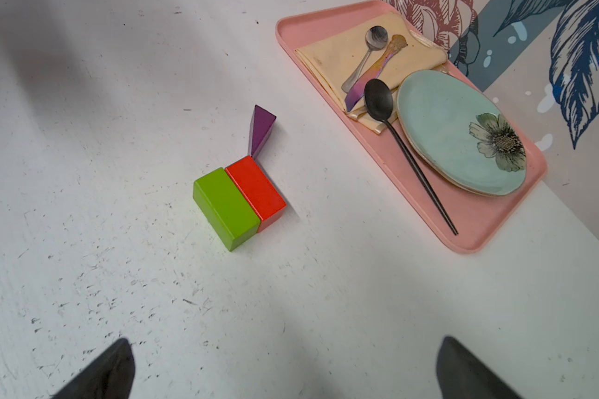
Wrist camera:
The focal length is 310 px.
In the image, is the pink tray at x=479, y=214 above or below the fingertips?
Above.
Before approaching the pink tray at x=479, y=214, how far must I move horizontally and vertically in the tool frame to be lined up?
Right: 232 mm / down: 122 mm.
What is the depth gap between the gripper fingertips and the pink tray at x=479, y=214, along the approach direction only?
Approximately 261 mm.
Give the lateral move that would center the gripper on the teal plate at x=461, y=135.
Right: 240 mm.
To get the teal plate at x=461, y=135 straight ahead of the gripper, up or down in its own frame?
Down.
